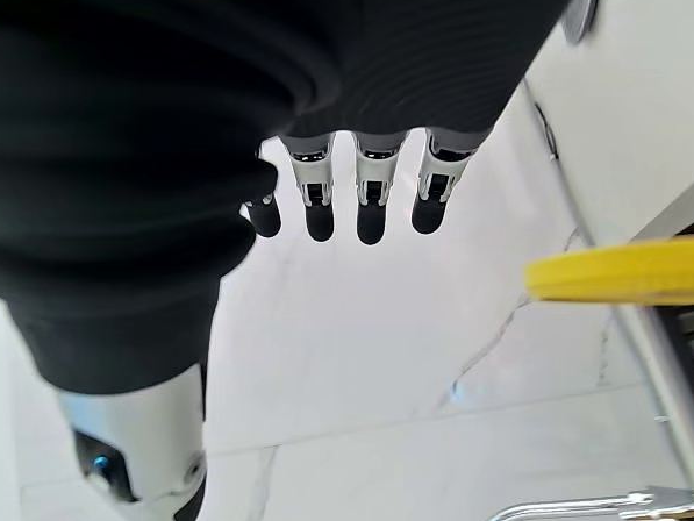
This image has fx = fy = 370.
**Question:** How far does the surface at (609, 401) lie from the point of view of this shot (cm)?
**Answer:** 53.0

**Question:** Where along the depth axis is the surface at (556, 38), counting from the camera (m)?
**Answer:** 0.476

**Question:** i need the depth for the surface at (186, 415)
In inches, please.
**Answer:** 2.7

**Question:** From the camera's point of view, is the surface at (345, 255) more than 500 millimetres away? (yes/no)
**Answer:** yes

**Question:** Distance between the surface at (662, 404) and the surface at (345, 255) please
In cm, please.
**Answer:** 50.2

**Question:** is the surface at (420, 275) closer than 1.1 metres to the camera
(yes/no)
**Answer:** yes

